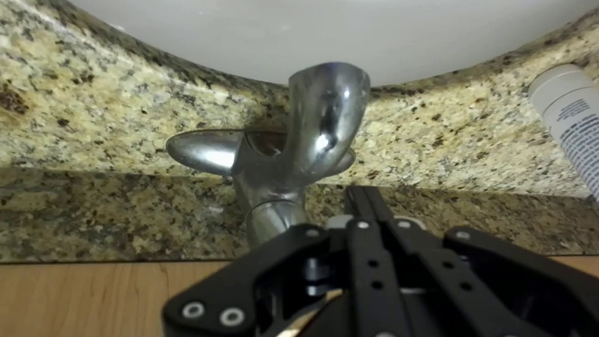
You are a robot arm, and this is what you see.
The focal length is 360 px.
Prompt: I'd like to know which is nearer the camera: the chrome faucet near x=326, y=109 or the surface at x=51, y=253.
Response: the chrome faucet near x=326, y=109

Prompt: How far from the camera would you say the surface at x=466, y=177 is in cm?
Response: 39.0 cm

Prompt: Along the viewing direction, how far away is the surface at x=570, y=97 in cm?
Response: 25.2 cm

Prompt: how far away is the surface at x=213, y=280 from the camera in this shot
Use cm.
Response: 9.6 cm

